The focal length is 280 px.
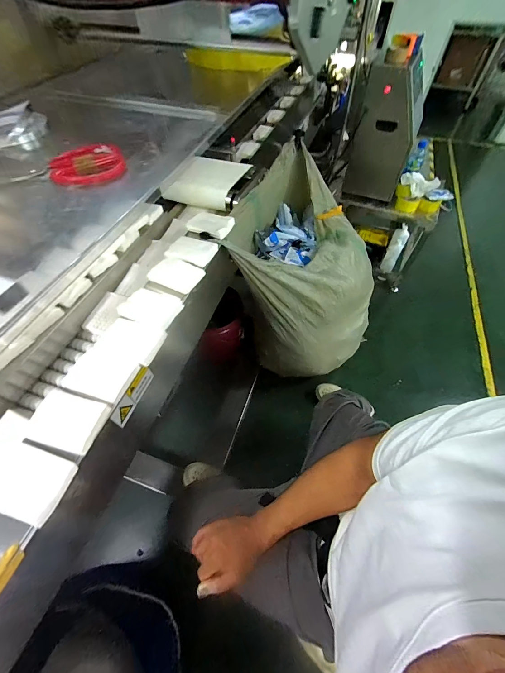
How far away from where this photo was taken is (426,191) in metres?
1.424

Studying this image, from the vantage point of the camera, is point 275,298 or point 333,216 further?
point 333,216

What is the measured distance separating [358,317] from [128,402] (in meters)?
0.913

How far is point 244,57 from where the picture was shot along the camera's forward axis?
705mm

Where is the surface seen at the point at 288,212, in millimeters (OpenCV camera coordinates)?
(142, -492, 1114)

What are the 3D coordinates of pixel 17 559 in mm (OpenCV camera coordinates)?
(-277, 263, 321)

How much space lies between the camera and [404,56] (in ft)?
3.708

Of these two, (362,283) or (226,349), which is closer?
(362,283)

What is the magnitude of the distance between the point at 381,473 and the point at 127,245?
0.683 m

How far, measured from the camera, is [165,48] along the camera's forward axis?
689mm

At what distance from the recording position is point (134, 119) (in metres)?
0.749

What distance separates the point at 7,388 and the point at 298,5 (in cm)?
71.0

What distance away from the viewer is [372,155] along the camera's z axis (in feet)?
4.434

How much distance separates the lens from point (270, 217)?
1.084 metres

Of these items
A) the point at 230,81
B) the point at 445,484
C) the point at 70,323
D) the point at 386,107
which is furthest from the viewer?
the point at 386,107

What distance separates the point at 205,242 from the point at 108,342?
0.319 metres

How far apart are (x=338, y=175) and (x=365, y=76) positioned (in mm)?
429

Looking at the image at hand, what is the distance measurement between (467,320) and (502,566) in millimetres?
1924

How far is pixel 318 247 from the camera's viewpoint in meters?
0.915

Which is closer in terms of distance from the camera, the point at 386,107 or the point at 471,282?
the point at 386,107

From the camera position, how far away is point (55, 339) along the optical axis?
0.569 meters

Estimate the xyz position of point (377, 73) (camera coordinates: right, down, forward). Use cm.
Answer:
(50.4, -106.4, 114.1)

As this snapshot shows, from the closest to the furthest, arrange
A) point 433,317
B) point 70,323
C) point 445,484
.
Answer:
1. point 445,484
2. point 70,323
3. point 433,317
